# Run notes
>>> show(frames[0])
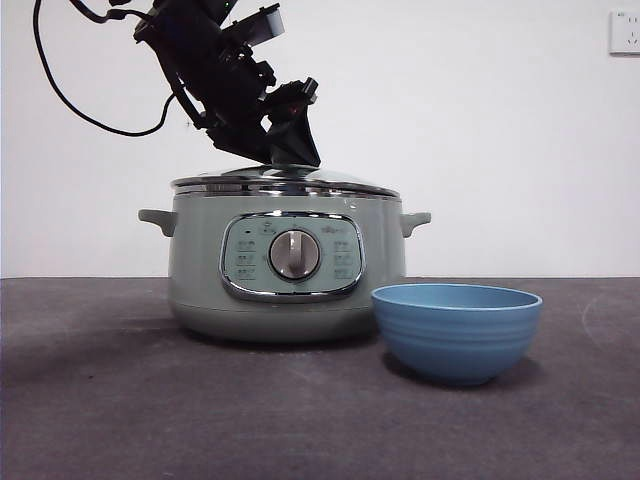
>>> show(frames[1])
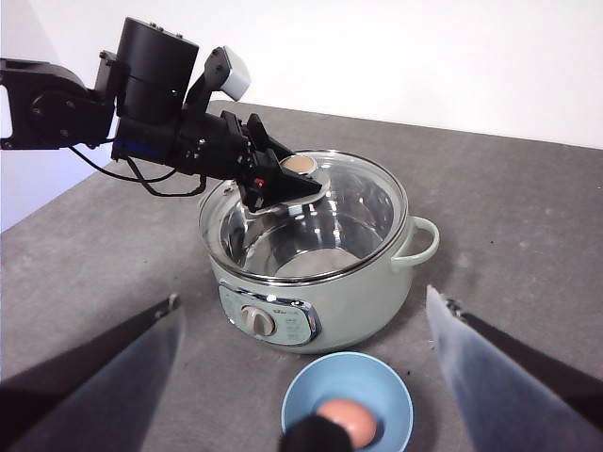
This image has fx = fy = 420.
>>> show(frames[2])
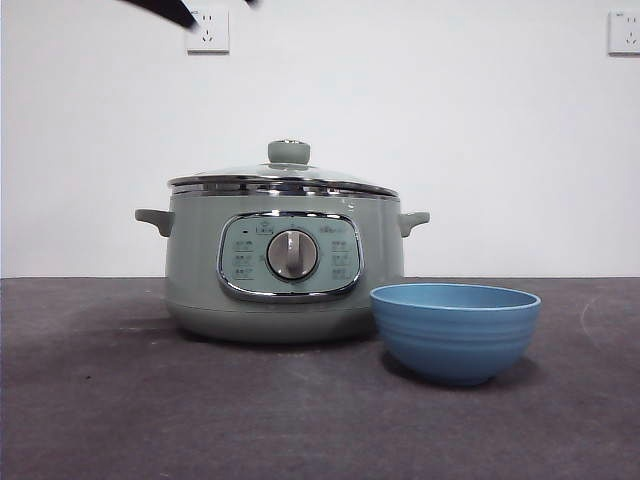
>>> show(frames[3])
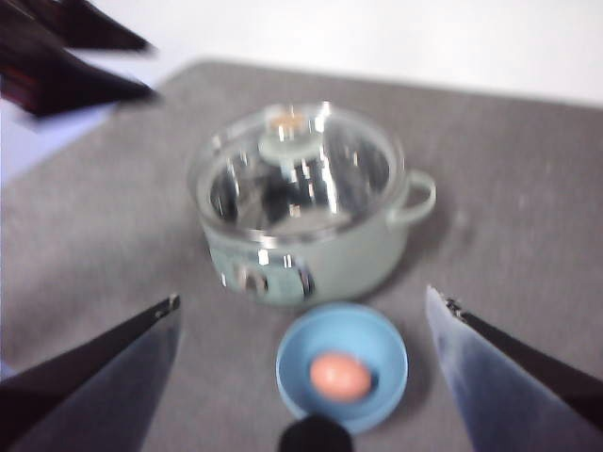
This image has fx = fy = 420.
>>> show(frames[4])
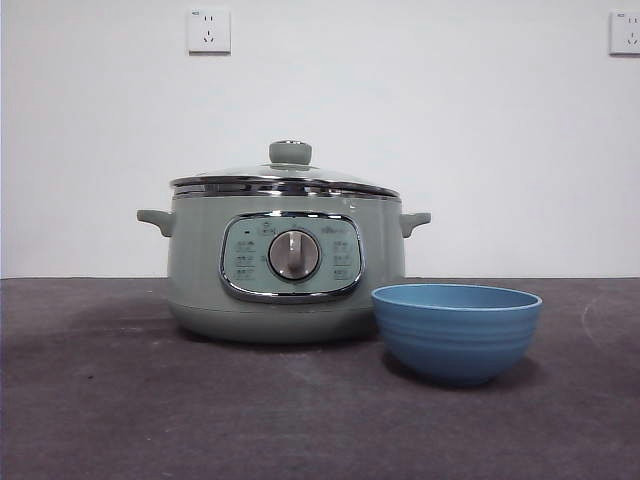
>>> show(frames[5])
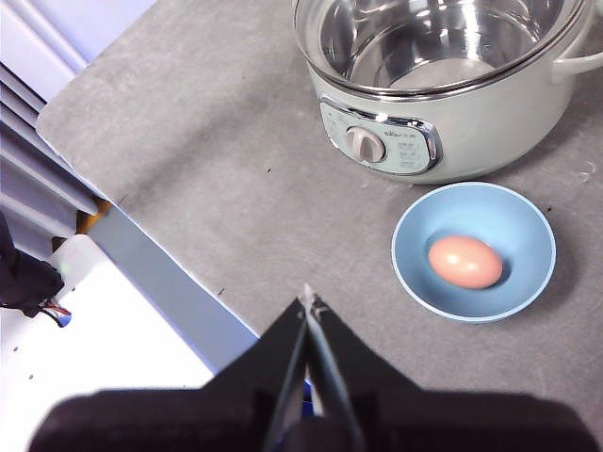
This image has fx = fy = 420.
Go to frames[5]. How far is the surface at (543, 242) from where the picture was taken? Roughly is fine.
The camera is 0.33 m from the surface at (543, 242).
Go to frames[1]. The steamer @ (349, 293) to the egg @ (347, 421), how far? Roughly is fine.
0.12 m
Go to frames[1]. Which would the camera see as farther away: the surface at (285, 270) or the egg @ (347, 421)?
The surface at (285, 270) is deeper.
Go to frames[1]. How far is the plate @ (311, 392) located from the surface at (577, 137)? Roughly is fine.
Approximately 0.62 m.
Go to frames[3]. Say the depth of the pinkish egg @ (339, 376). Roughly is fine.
Approximately 0.40 m.
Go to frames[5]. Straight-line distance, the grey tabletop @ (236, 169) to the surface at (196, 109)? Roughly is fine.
About 0.15 m, straight-line.
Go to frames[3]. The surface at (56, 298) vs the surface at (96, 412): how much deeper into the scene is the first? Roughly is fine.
The surface at (56, 298) sits 0.48 m further back.
